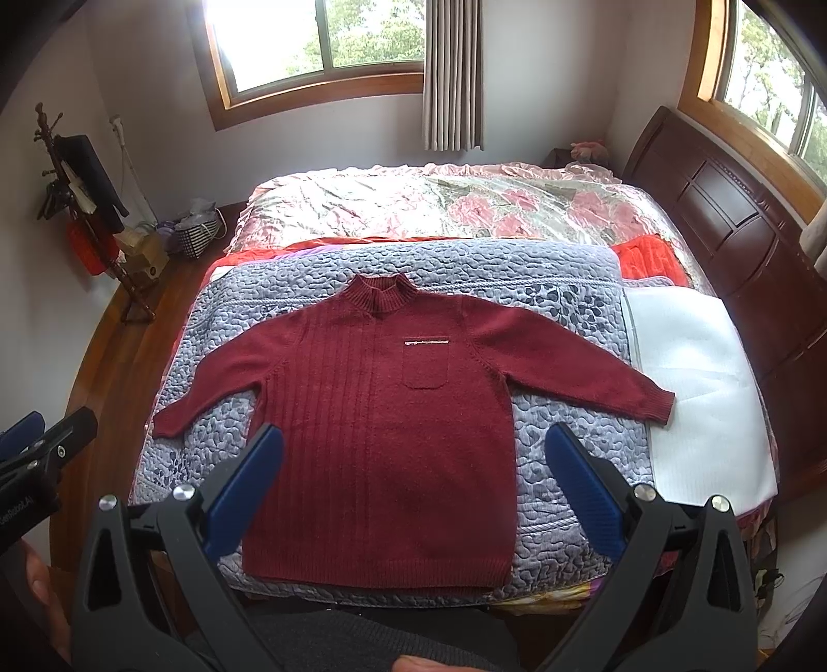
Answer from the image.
Does the chest pocket located at x=425, y=365 fit in 200 mm of space side to side?

yep

How far does the camera sit from the pink floral bedspread located at x=465, y=207, in millimeters?

About 1212 mm from the camera.

Tell me the distance between the chest pocket located at x=425, y=365 and the pink floral bedspread located at x=465, y=207. Measure in millimeters.

Looks like 878 mm.

